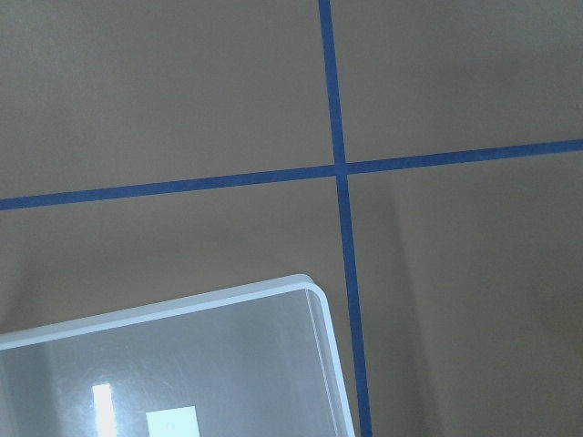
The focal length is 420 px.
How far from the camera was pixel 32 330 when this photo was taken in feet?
1.254

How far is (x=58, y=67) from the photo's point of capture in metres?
0.377

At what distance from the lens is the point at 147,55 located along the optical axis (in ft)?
1.225

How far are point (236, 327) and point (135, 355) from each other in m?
0.095

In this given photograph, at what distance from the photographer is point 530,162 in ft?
1.186

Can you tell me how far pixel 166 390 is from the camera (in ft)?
1.242

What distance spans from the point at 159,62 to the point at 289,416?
333 mm

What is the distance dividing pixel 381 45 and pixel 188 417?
0.369 meters

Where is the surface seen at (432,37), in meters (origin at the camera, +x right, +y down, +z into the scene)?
(0.120, -0.157, 0.362)

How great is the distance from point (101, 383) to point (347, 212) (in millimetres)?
268

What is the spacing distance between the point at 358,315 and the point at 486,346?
11.4 centimetres

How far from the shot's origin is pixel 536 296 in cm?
36.4

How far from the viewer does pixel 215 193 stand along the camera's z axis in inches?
14.72

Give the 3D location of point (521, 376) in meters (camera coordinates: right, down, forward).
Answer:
(0.199, 0.135, 0.366)

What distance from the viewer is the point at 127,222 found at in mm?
378

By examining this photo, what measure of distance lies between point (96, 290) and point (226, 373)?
139 millimetres

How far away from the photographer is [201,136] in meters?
0.373

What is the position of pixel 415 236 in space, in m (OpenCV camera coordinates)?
(0.107, 0.013, 0.367)
